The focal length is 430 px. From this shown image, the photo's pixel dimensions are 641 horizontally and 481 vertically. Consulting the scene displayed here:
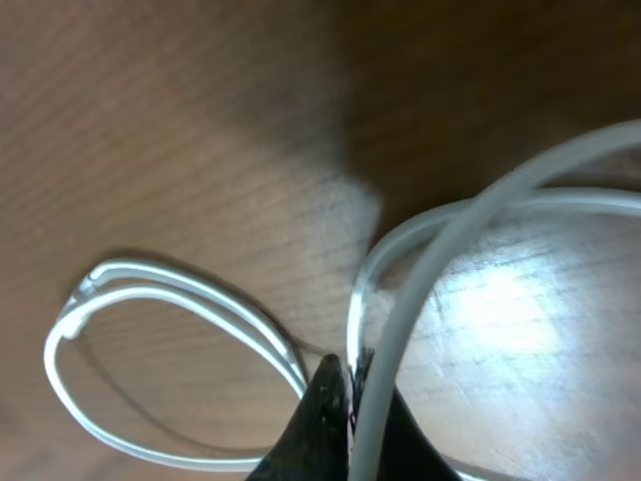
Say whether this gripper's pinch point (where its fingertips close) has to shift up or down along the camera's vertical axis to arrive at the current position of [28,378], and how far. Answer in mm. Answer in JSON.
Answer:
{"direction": "down", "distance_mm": 28}

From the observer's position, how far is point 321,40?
3.32 inches

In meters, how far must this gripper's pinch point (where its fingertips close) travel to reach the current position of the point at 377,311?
0.027

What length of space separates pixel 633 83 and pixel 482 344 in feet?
0.214

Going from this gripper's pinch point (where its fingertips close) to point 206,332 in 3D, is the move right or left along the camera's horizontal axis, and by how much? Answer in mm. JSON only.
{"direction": "left", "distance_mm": 40}

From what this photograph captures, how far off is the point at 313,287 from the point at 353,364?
27 millimetres

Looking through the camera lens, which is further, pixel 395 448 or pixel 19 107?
pixel 19 107

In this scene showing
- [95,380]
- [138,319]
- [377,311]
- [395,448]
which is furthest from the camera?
[95,380]

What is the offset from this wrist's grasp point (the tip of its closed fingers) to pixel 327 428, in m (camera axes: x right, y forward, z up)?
(-0.003, -0.026, 0.004)

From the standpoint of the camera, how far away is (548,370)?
104mm

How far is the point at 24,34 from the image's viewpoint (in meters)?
0.107

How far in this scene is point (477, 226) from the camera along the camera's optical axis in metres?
0.090

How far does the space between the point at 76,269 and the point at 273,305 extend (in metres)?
0.072

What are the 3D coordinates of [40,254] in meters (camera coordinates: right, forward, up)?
(-0.095, 0.150, -0.005)

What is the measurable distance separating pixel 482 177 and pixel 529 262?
0.073ft

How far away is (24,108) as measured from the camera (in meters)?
0.119

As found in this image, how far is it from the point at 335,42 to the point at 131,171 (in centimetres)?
6.6

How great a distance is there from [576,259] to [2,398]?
26.1 centimetres

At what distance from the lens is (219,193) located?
0.111 meters

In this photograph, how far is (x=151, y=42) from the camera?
0.317ft

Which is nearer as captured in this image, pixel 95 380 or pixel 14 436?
pixel 95 380

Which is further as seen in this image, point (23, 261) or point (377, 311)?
point (23, 261)

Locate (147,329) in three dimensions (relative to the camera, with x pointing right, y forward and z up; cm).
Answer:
(-5.9, 15.1, -3.0)

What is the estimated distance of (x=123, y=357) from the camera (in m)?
0.165

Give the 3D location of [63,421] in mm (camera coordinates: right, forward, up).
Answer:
(-123, 211, -87)

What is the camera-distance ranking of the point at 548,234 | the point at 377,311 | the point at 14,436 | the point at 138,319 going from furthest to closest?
the point at 14,436 > the point at 138,319 > the point at 377,311 > the point at 548,234

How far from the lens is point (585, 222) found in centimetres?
8.4
